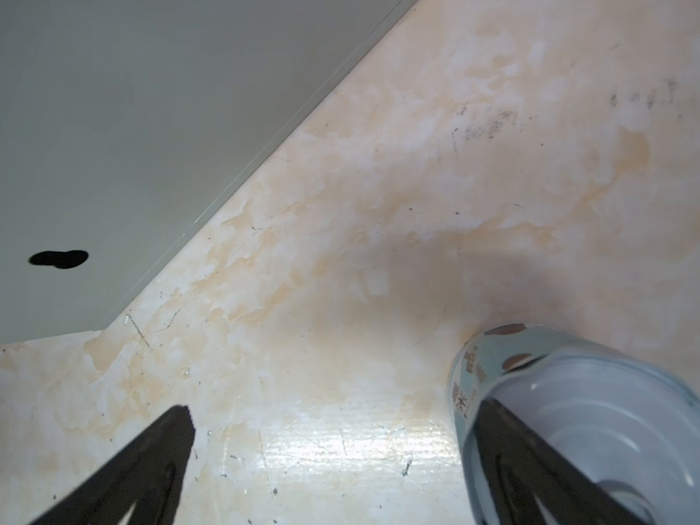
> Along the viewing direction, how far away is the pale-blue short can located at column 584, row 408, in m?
The pale-blue short can located at column 584, row 408 has a depth from the camera of 0.093 meters.
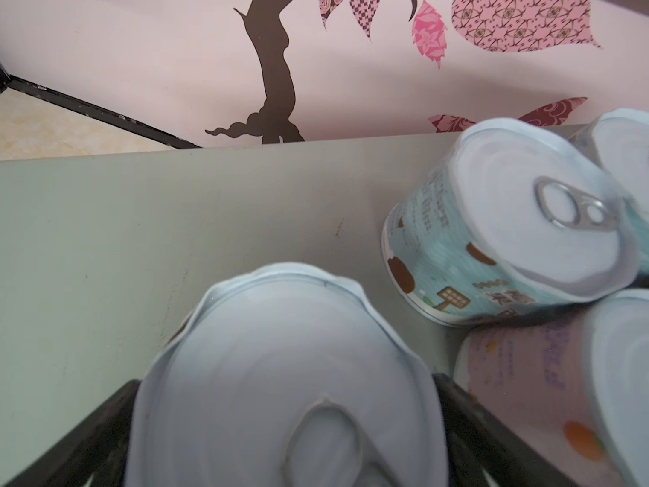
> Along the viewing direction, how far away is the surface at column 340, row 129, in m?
The surface at column 340, row 129 has a depth from the camera of 0.500 meters.
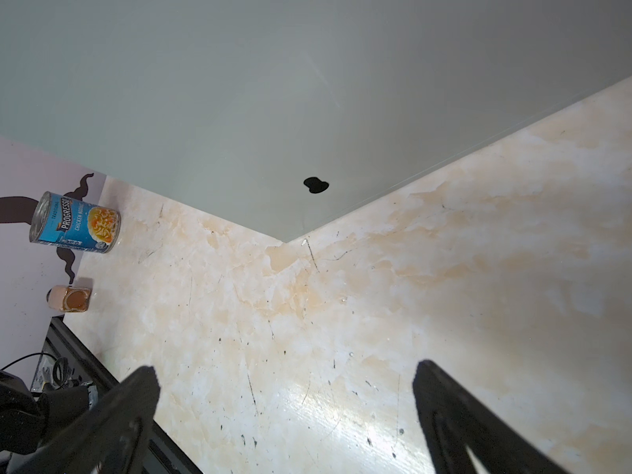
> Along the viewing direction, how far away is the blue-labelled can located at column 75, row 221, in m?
The blue-labelled can located at column 75, row 221 has a depth from the camera of 0.411 meters.
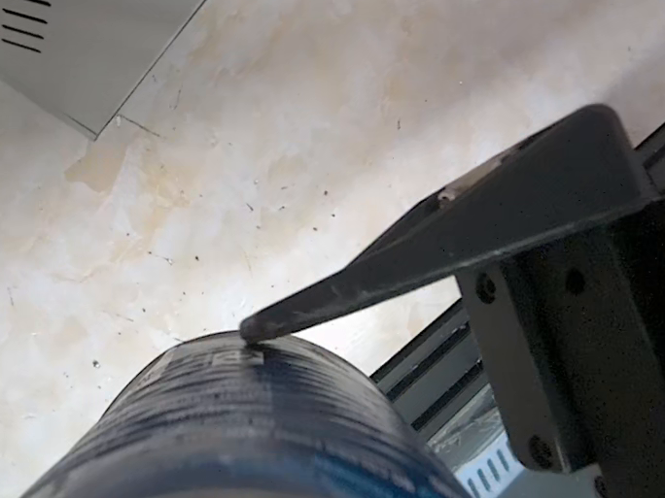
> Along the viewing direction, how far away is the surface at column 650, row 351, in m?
The surface at column 650, row 351 has a depth from the camera of 0.158 meters.
